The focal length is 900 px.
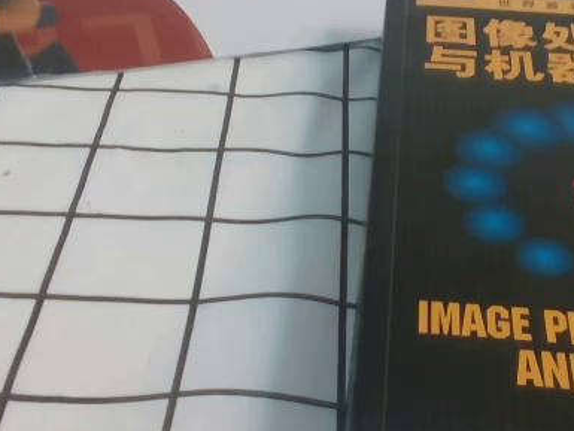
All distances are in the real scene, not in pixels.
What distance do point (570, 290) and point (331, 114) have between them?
0.515 ft

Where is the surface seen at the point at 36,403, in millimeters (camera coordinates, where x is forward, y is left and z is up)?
(271, 73, -55)

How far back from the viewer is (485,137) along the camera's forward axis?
0.998 ft

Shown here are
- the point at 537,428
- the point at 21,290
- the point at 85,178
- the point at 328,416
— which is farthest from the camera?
the point at 85,178

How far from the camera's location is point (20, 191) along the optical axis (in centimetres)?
34.6

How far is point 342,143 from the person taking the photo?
36.2 centimetres

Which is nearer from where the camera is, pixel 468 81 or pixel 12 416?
pixel 12 416

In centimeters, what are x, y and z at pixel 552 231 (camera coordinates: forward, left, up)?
(26.7, -7.9, -0.5)

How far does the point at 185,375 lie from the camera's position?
27.7 cm

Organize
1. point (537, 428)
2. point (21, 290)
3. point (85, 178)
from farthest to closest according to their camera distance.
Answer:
1. point (85, 178)
2. point (21, 290)
3. point (537, 428)

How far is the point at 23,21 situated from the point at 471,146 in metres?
0.239

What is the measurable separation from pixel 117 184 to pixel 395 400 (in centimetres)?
16.5

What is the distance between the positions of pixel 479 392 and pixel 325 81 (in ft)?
0.677

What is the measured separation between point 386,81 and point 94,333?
0.138 meters

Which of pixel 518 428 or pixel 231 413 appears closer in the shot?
pixel 518 428

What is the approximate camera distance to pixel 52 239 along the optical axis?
0.325 meters

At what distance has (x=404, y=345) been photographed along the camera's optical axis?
0.235 m

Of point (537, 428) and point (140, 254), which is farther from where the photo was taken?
point (140, 254)

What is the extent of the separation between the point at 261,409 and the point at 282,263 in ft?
0.200

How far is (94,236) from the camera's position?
325mm

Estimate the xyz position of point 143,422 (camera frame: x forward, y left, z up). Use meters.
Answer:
(0.265, 0.041, -0.060)

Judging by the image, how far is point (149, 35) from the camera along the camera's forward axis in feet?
1.407

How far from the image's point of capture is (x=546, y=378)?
0.225 meters
